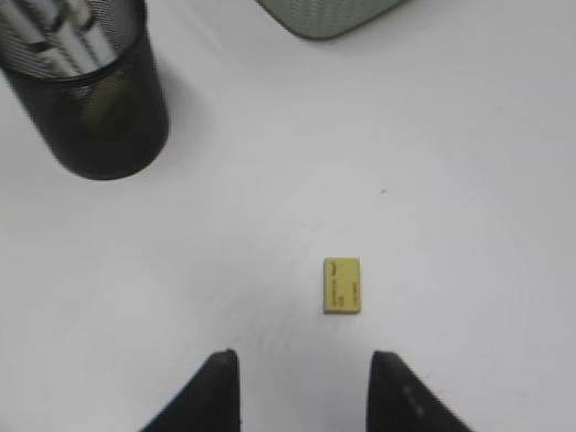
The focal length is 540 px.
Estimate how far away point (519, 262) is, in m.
0.346
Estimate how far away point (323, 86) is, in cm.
38.8
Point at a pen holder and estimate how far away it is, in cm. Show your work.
Pixel: (100, 120)
Edges: (20, 98), (156, 70)
Apparent size = √((156 − 20)² + (98 − 70)²) = 139 px
Real size ≈ 7.3 cm
Depth = focal length × real size / apparent size = 540 × 7.3 / 139 = 28.4 cm
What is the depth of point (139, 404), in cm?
30.0
